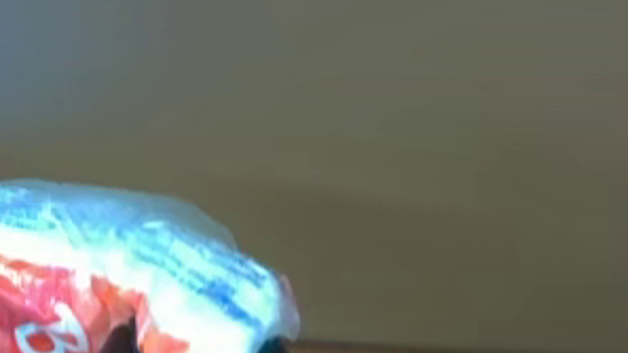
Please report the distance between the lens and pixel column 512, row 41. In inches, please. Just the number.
9.1
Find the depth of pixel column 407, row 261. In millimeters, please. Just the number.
312
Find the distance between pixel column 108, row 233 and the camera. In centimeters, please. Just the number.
10.6
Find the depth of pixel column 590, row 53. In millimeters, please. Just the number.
238
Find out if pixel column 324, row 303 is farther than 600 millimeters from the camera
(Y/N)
N
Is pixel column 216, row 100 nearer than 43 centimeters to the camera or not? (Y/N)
Y
